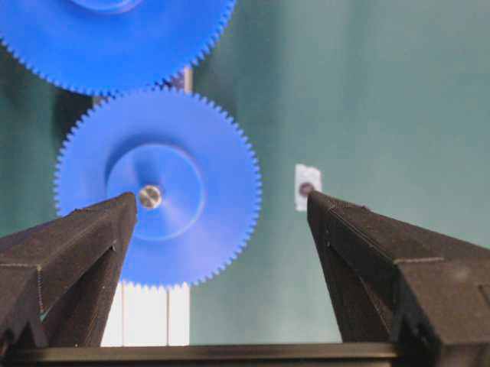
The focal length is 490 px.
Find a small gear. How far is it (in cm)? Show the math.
Pixel: (158, 187)
Opposite edges: (90, 111), (234, 257)
Apparent size = √((234 − 90)² + (257 − 111)²) = 205 px
True size ≈ 11.5 cm
Depth = focal length × true size / apparent size = 490 × 11.5 / 205 = 27.5 cm
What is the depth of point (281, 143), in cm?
32.2
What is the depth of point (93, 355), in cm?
8.4
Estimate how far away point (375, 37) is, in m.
0.32
